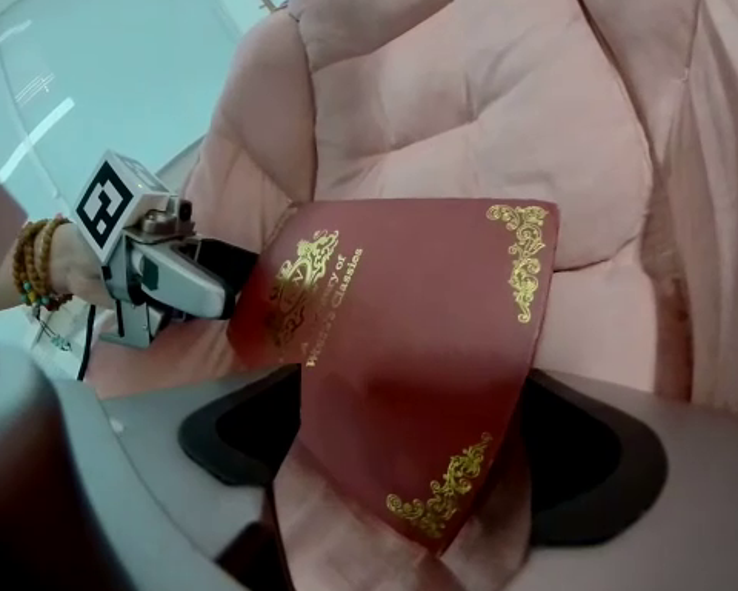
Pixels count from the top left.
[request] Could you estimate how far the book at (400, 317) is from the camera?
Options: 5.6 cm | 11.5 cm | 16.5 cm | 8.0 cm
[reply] 11.5 cm
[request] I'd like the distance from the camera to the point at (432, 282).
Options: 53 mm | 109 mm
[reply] 109 mm
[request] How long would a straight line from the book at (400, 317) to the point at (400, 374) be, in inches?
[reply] 1.1 in
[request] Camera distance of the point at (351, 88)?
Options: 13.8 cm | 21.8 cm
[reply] 21.8 cm
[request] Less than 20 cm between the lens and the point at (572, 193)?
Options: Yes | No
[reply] Yes
